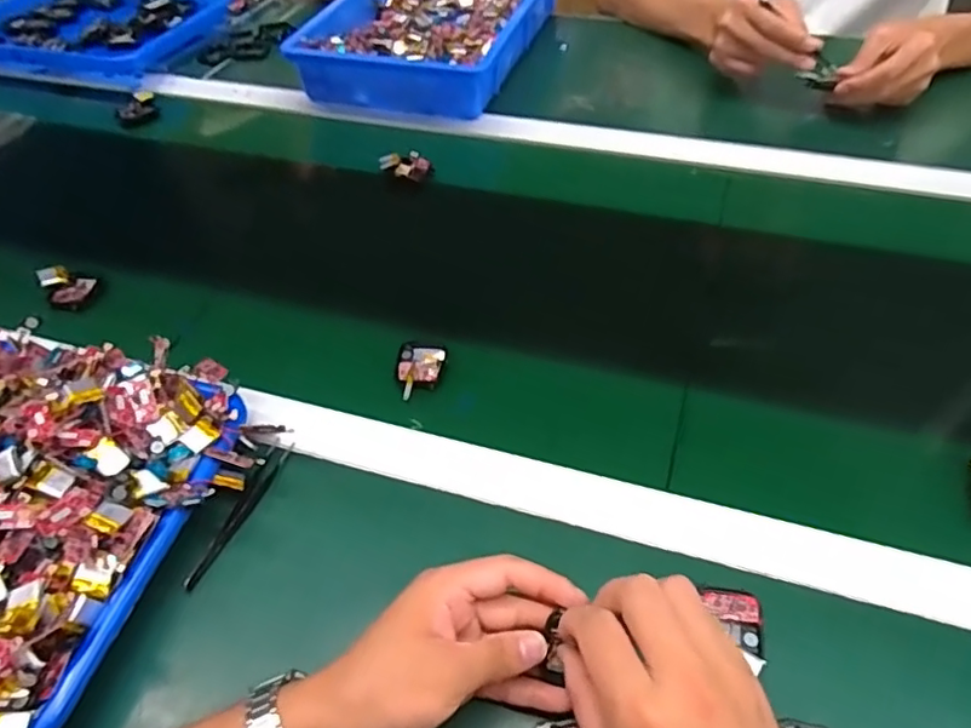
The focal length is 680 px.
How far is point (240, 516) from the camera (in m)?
0.46
